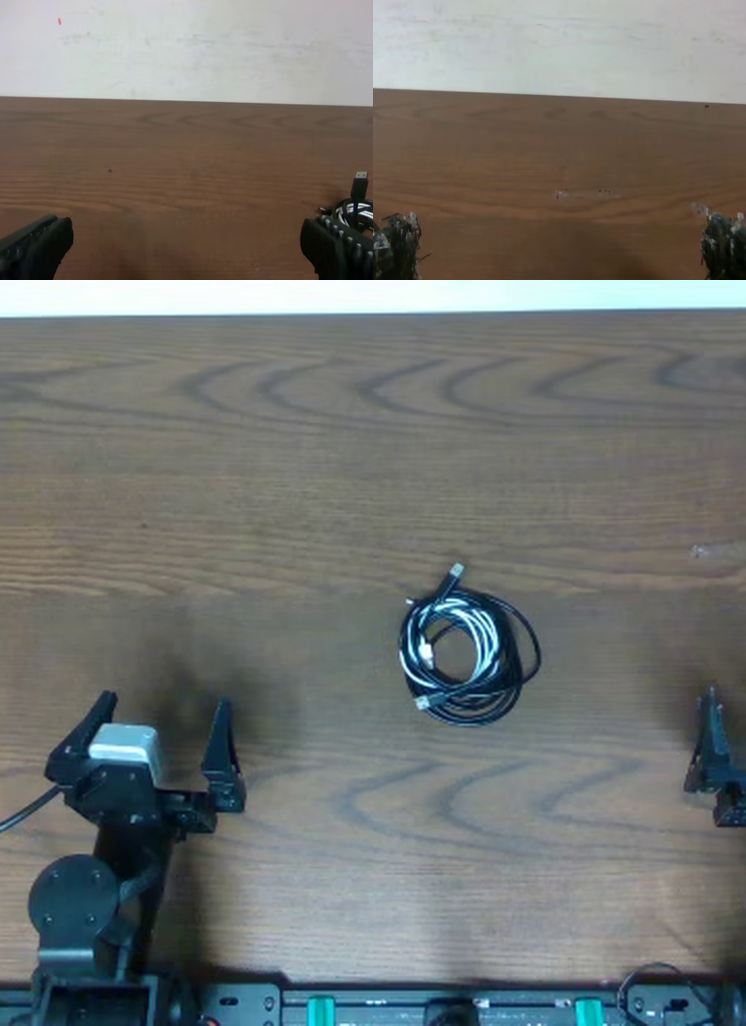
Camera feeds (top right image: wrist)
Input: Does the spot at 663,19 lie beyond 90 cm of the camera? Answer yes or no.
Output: No.
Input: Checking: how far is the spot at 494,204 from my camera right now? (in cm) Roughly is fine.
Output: It's roughly 34 cm from the lens.
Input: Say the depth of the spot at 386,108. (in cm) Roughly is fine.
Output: Looks like 53 cm.
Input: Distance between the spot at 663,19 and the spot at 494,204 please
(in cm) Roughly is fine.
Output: Around 45 cm.
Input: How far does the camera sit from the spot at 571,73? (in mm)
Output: 594 mm from the camera.
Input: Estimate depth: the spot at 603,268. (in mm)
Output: Looks like 276 mm.
